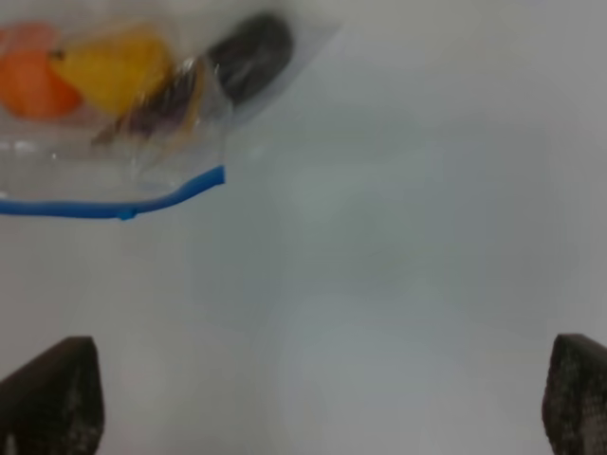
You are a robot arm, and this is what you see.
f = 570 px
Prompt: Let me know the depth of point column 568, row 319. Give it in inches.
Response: 12.7 inches

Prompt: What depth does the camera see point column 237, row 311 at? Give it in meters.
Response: 0.398 meters

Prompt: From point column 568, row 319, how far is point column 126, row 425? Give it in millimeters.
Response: 311 millimeters

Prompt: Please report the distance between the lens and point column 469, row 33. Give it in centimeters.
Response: 35.7 centimeters

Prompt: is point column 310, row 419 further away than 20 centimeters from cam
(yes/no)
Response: yes

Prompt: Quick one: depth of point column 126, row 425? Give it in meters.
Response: 0.426 meters

